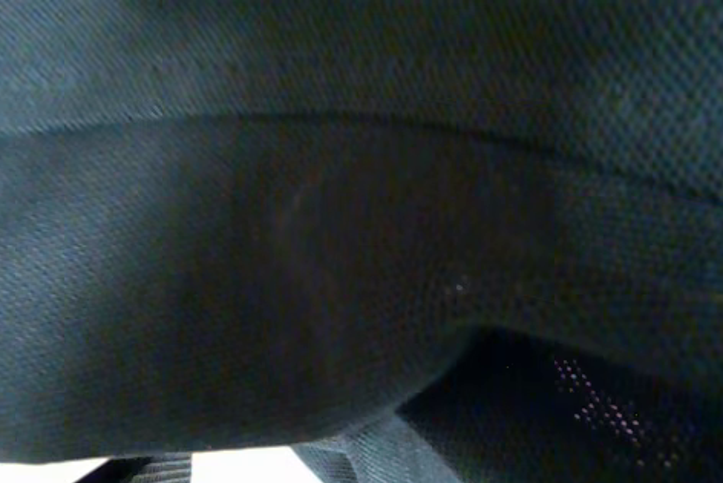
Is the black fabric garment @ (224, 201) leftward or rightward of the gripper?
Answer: Pretty sure it's left.
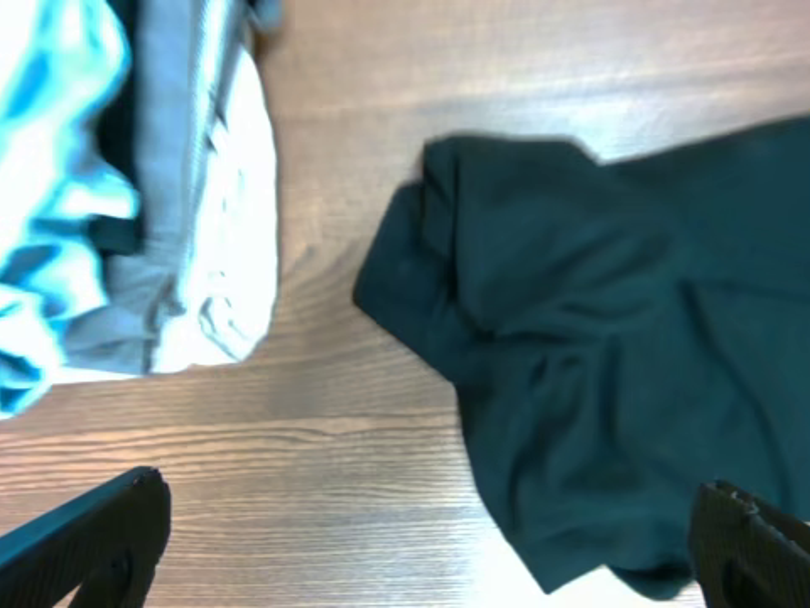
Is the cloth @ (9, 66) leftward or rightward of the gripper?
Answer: Pretty sure it's left.
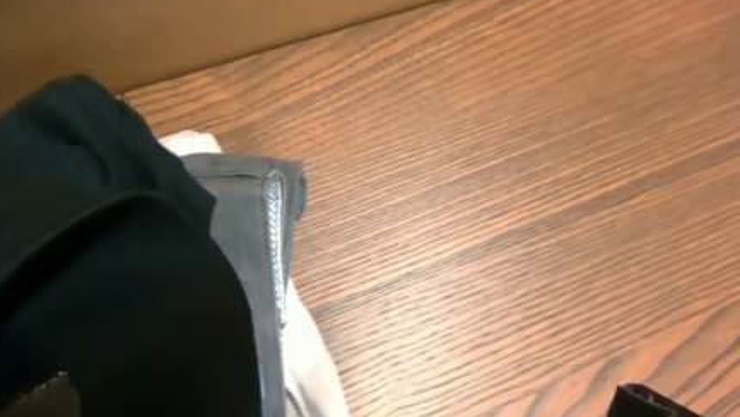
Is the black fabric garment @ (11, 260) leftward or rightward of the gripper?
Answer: Pretty sure it's left.
